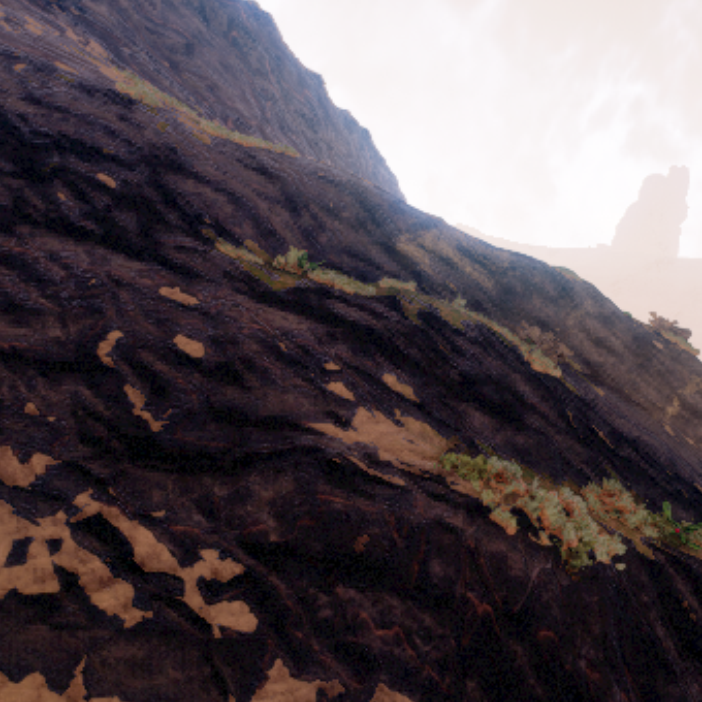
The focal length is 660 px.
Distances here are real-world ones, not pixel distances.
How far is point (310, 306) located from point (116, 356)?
294 cm

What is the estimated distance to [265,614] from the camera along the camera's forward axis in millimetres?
4886

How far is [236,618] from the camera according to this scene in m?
4.79

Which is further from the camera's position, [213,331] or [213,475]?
[213,331]

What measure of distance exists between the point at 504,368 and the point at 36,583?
744 centimetres

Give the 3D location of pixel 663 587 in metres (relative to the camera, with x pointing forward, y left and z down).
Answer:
(6.63, -3.30, 2.48)

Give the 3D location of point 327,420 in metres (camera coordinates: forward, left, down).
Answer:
(7.22, 0.21, 0.73)

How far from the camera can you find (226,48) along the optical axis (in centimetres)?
3215

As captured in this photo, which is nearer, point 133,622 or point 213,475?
point 133,622

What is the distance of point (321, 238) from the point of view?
13.1 metres

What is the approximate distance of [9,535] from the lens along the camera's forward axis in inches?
191

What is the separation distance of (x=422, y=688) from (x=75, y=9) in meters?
26.6

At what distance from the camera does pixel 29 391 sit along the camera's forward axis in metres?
6.54

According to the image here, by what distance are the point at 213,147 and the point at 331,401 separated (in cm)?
854

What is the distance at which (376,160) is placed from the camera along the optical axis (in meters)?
47.9

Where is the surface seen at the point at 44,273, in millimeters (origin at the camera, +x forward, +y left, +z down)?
(8384, 3553, -936)

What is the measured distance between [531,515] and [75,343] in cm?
500

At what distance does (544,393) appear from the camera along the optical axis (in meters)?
10.5

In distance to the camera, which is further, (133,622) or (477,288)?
(477,288)

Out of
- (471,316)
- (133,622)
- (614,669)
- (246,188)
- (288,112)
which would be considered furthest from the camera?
(288,112)

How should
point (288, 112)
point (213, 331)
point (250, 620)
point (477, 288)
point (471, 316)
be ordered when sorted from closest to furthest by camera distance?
point (250, 620), point (213, 331), point (471, 316), point (477, 288), point (288, 112)

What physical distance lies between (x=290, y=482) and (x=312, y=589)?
42.7 inches

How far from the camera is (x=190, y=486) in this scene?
5907 mm
